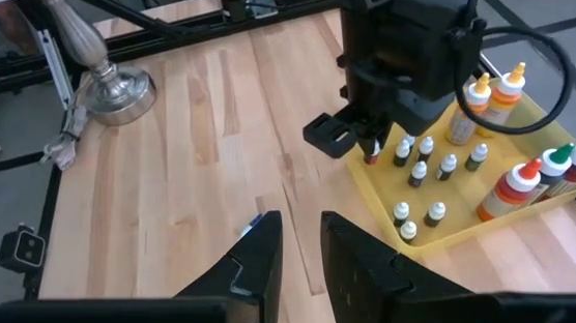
Operator: Let me know the depth of the white cap at column 408, row 229.
a) 401mm
b) 272mm
Robot: a
Operator: What's the depth of the bottle at column 510, row 194 in this frame?
a) 3444mm
b) 369mm
c) 1636mm
d) 777mm
Robot: b
Operator: The bottle at column 510, row 194 width?
a) 34mm
b) 16mm
c) 7mm
Robot: a
Operator: camera to the yellow tray at column 381, row 178 distance pls
a) 486mm
b) 244mm
Robot: a
